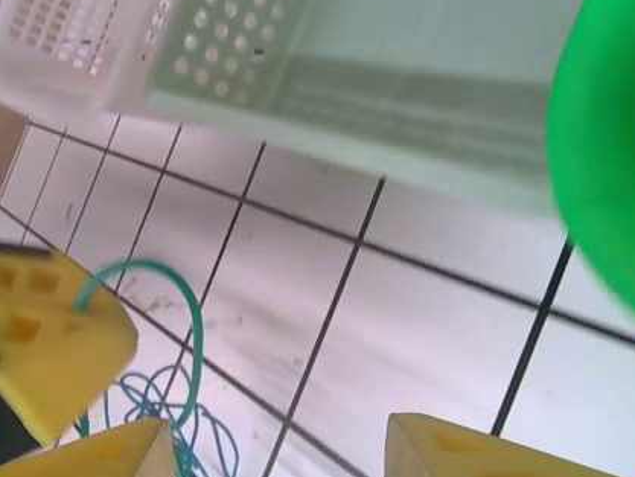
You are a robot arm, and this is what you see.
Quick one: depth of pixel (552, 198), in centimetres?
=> About 16.9 centimetres.
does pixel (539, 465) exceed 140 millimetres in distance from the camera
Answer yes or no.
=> No.
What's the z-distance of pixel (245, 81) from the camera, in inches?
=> About 14.6 inches.
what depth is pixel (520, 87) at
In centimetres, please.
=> About 27.6 centimetres.
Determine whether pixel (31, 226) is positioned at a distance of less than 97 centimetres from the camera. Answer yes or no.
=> Yes.
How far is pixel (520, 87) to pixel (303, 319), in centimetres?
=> About 15.5 centimetres.
